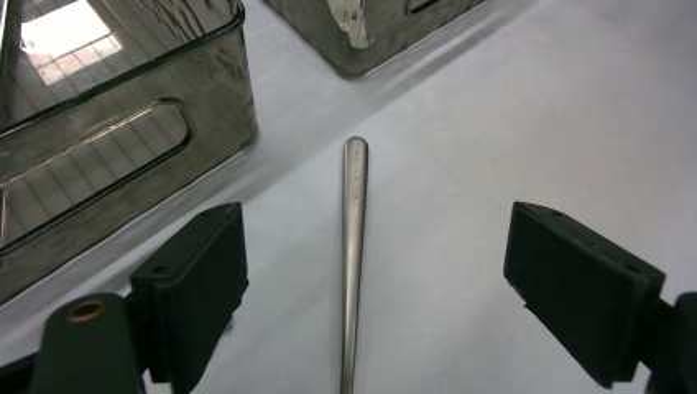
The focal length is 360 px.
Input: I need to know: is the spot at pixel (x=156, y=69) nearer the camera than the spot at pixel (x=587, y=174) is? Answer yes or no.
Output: yes
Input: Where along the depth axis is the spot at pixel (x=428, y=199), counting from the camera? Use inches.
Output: 7.3
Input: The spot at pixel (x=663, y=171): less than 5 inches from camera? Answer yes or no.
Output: no
